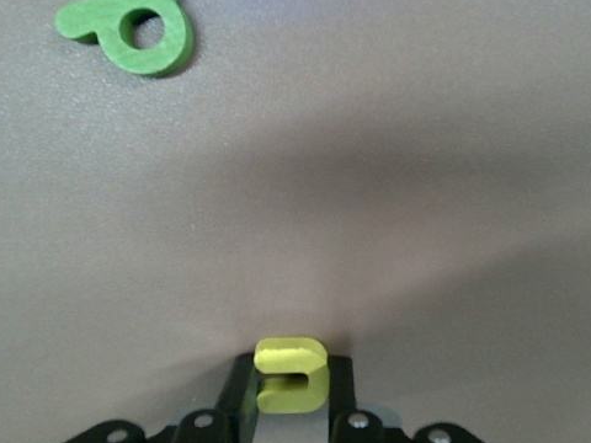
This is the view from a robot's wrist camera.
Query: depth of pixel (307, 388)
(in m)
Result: 0.154
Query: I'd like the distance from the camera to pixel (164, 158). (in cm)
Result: 14.6
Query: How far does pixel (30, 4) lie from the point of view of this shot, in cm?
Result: 13.7
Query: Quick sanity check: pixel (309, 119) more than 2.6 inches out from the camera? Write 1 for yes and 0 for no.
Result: 1
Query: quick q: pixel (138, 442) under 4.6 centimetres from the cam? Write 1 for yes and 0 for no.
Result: 0
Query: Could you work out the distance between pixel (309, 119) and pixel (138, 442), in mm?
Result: 96
